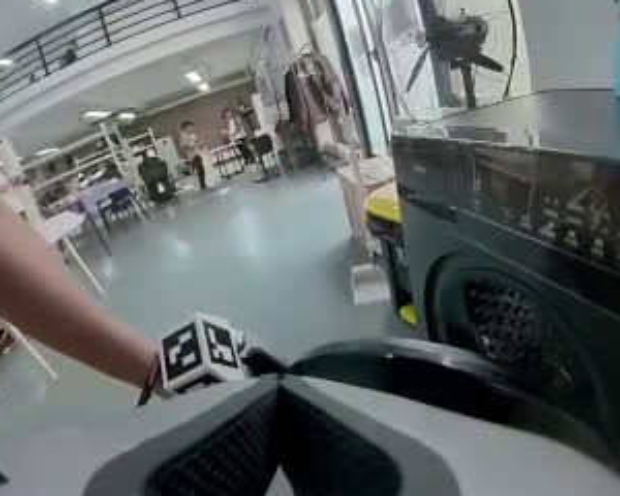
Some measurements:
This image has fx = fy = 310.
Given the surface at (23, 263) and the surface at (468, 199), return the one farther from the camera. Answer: the surface at (468, 199)
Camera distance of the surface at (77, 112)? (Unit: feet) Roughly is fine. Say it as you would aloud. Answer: fourteen feet
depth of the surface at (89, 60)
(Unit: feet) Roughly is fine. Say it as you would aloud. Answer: thirteen feet
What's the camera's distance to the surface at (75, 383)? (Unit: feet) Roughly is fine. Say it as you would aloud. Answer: five feet
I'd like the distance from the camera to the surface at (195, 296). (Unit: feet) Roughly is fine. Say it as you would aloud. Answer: seven feet
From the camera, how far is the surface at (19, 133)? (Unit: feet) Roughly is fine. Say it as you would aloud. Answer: thirteen feet
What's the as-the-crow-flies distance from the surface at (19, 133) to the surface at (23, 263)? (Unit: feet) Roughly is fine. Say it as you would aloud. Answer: twenty-two feet
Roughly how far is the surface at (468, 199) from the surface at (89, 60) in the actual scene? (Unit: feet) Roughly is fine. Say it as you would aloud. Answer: nineteen feet
